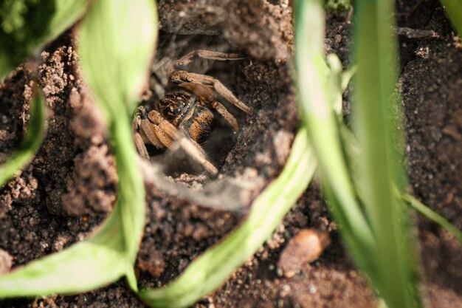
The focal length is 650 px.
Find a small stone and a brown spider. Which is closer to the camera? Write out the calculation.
Small stone: at (302, 250), depth ≈ 16.8 cm
Brown spider: at (187, 111), depth ≈ 22.9 cm
Compare the depths: 16.8 < 22.9
Answer: small stone
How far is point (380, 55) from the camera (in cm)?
14.2
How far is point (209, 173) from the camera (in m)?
0.190
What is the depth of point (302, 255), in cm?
16.8
